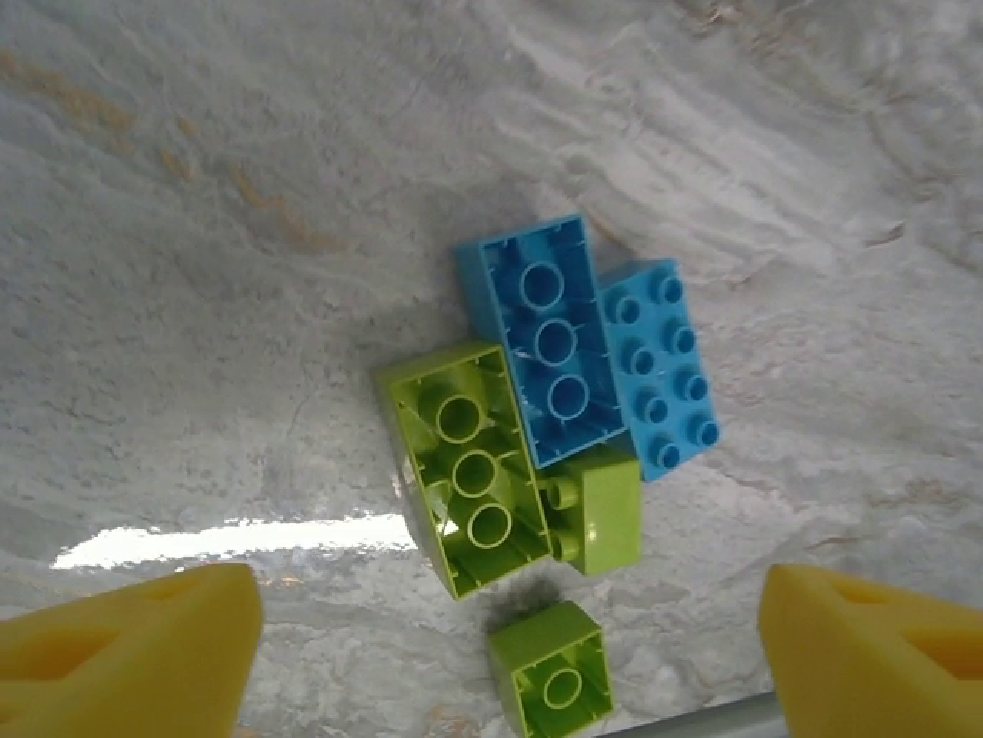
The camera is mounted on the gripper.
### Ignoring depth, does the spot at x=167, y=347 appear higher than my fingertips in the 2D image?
Yes.

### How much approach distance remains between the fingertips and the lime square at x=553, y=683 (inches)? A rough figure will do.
I'd say 2 in.

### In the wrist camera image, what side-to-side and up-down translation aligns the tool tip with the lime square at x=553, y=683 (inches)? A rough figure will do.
Move the gripper 1 in right and 4 in down.

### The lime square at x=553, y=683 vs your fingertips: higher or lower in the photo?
The lime square at x=553, y=683 is lower in the photo.

